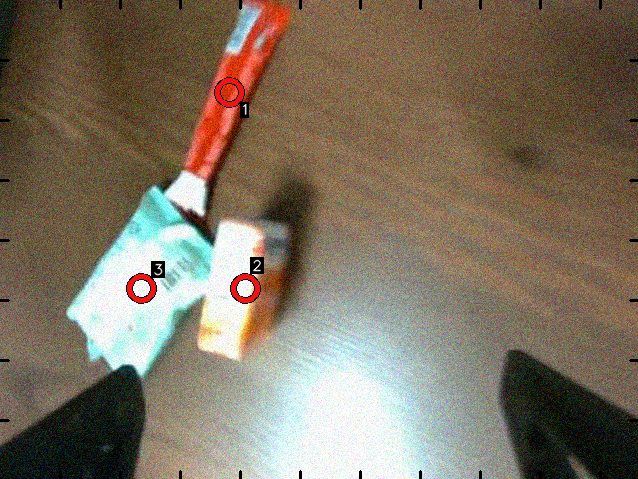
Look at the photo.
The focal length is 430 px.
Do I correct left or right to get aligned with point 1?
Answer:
left
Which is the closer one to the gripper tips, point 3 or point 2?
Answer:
point 2
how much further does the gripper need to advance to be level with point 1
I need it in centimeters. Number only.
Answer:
22.3
